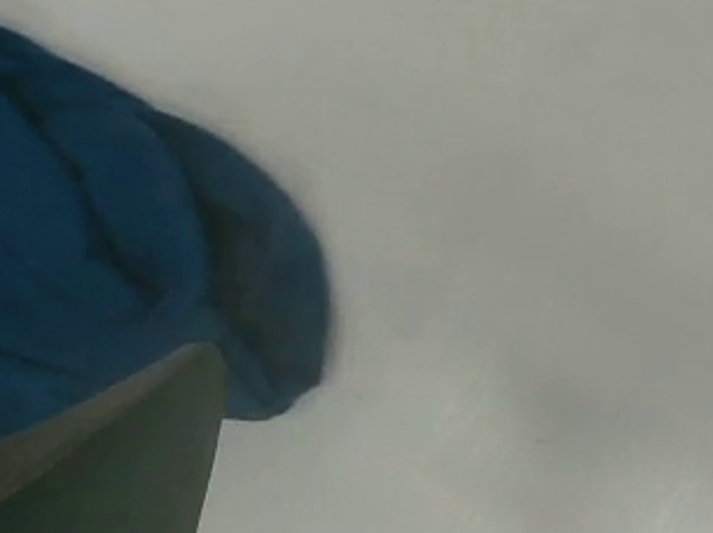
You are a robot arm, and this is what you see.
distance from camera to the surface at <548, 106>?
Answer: Around 45.3 cm.
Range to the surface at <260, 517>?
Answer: Its depth is about 44.9 cm.
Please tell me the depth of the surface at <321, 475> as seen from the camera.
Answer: Around 44.5 cm.
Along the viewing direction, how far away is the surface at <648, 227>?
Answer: Roughly 43.1 cm.
